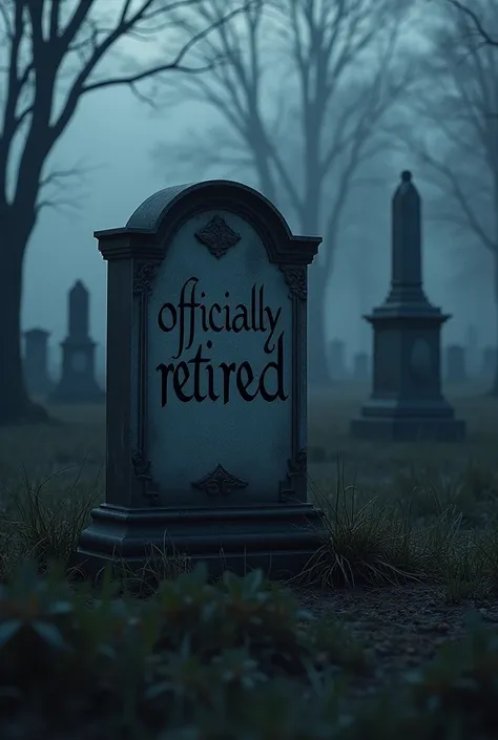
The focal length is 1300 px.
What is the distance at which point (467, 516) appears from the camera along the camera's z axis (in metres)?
8.10

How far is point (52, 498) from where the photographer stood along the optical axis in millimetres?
7078

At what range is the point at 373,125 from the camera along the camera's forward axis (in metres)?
42.2

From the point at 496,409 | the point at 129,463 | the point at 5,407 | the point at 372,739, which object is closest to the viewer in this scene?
the point at 372,739

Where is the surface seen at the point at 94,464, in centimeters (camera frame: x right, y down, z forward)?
(-144, 88, 1202)

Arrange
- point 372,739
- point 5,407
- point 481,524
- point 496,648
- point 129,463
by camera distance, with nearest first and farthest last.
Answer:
point 372,739
point 496,648
point 129,463
point 481,524
point 5,407

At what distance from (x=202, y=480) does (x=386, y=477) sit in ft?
18.1

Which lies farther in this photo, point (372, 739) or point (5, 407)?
point (5, 407)

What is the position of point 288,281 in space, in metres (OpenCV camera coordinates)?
(0.18, -0.41, 6.07)

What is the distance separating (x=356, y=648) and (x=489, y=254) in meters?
60.2

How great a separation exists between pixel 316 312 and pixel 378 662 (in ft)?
135

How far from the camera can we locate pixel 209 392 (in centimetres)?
589

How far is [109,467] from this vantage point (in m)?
5.85

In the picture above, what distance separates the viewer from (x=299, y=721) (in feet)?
9.09

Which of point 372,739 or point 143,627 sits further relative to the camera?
point 143,627

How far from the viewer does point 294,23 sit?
37.0 meters

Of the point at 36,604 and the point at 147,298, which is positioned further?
the point at 147,298

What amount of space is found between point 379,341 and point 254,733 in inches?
587

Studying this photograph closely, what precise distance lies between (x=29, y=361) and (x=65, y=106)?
58.6ft

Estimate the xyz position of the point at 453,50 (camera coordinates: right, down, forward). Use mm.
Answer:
(5497, -8592, 34906)

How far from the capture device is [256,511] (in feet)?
19.2

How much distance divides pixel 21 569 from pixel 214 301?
255 cm

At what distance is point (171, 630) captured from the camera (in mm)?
3709
